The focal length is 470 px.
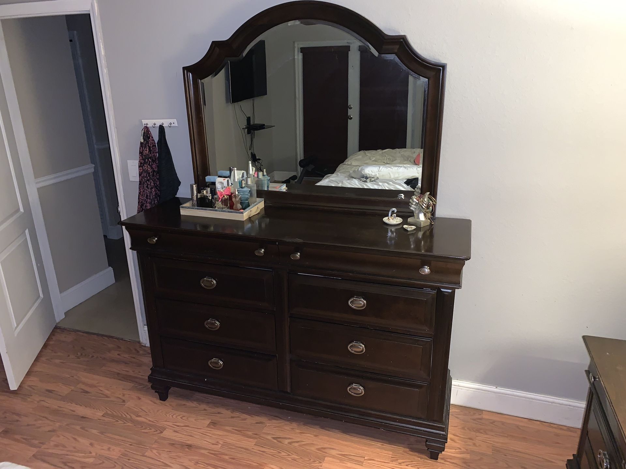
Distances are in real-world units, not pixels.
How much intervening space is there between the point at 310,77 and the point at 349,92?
20cm

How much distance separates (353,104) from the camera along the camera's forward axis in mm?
2191

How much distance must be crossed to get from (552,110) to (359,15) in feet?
2.99

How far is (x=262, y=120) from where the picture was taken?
7.68ft

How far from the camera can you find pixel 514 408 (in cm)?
240

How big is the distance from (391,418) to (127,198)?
1.91 metres

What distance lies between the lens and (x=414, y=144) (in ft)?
7.06

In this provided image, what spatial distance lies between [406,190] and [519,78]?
2.19 ft

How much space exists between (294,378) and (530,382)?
3.88 feet

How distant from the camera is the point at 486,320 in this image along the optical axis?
7.72 ft

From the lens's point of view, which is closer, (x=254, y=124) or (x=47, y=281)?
(x=254, y=124)

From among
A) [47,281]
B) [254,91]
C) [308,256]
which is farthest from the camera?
[47,281]

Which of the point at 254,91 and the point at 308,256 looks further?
the point at 254,91

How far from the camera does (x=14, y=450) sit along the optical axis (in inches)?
87.5

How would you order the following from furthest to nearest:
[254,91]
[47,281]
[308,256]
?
[47,281], [254,91], [308,256]

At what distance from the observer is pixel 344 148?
2268mm

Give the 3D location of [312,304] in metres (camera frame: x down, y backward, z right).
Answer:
(0.31, -2.07, 0.00)

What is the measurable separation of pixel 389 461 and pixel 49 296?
2482 mm

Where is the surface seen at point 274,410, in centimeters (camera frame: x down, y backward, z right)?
(92, -245, -20)

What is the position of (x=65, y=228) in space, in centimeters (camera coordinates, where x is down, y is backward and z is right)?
(-4, -341, -179)

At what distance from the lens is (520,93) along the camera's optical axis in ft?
6.58

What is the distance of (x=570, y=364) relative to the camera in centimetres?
228

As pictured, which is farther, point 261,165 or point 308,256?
point 261,165
